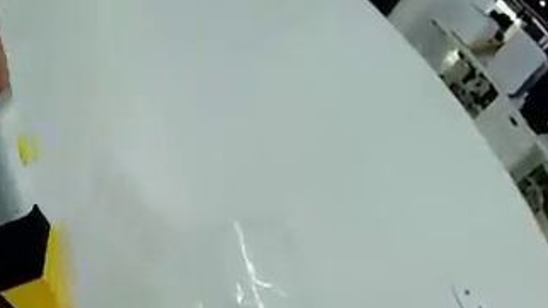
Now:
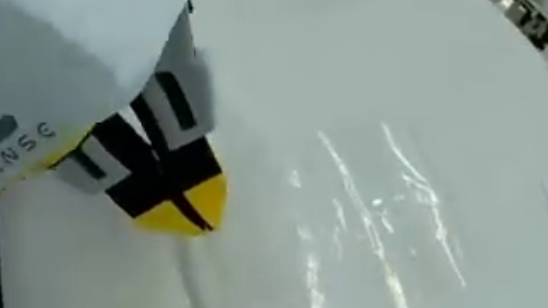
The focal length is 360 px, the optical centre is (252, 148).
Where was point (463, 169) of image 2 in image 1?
[357, 276]
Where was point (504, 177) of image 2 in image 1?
[406, 279]
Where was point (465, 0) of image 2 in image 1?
[401, 68]
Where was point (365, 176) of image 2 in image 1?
[235, 292]
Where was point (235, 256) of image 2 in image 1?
out of view
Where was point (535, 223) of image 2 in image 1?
out of view
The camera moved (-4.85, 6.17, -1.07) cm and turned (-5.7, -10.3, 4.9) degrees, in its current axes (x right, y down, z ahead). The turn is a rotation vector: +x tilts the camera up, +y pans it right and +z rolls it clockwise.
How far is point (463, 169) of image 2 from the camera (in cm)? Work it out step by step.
Match in image 1: (357, 276)
Lens distortion: too large to triangulate
Depth by eye ≈ 33.0 cm
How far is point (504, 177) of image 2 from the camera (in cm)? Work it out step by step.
Match in image 1: (406, 279)
Lens distortion: too large to triangulate
Depth by eye ≈ 34.9 cm
